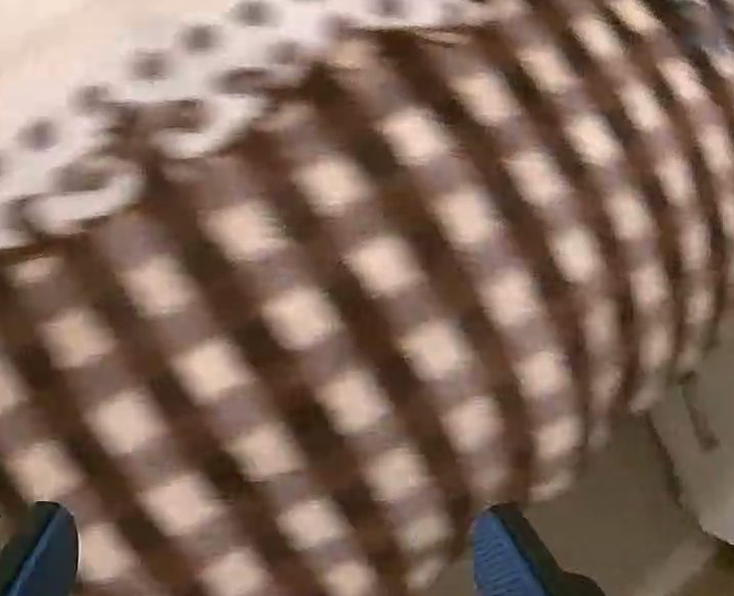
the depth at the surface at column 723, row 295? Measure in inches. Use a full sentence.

The surface at column 723, row 295 is at a depth of 10.5 in.

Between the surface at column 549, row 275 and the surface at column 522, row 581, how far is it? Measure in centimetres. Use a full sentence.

The real-world distance between the surface at column 522, row 581 and the surface at column 549, row 275 is approximately 15.1 cm.

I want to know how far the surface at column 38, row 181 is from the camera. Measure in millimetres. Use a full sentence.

From where the picture was taken, the surface at column 38, row 181 is about 179 mm away.

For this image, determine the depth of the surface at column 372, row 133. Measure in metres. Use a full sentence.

The estimated depth of the surface at column 372, row 133 from the camera is 0.206 m.

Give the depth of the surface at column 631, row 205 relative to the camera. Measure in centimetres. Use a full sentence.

Seen from the camera, the surface at column 631, row 205 lies at a depth of 23.1 cm.

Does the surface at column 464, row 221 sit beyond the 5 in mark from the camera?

yes

